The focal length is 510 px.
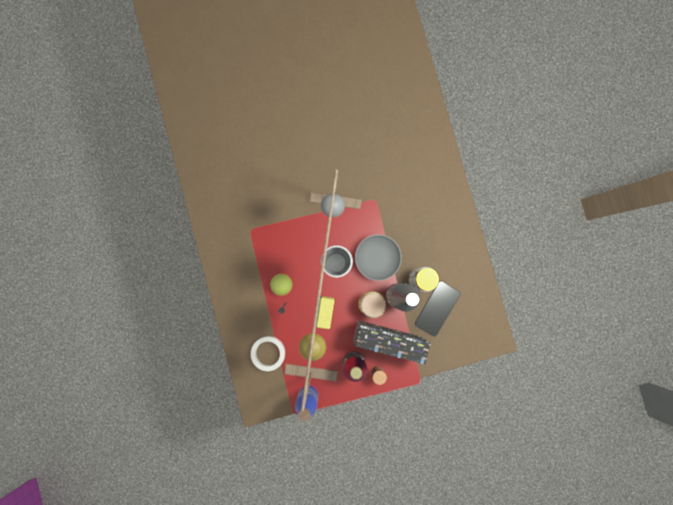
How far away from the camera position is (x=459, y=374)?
2.44 meters

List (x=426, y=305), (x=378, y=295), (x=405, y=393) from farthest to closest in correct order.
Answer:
1. (x=405, y=393)
2. (x=426, y=305)
3. (x=378, y=295)

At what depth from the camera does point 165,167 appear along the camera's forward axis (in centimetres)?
247.6

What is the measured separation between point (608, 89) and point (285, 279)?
201.4 cm

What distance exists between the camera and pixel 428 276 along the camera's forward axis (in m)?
1.45

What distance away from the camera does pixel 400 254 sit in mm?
1533

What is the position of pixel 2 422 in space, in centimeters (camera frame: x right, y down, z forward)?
(-158.9, 81.0, 240.7)

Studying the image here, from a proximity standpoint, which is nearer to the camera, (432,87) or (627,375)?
(432,87)

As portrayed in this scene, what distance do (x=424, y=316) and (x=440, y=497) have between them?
130.4cm

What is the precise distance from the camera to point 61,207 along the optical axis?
2.46 meters

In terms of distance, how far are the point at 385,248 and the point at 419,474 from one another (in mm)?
1380

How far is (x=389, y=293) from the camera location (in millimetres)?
1463

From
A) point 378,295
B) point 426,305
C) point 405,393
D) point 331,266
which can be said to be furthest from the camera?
point 405,393

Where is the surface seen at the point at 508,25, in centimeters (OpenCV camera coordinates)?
(85.8, -113.1, 252.7)

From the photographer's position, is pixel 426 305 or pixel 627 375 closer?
pixel 426 305

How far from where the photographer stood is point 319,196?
1.57m

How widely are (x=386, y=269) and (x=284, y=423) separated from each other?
47.83 inches

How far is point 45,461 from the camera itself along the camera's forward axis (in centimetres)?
239.9

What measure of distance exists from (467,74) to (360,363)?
1.72 m

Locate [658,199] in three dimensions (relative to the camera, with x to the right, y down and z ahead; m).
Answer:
(1.223, -0.203, 1.925)

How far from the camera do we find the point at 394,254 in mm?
1558

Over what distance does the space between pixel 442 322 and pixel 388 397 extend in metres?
1.00

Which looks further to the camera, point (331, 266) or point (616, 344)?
point (616, 344)
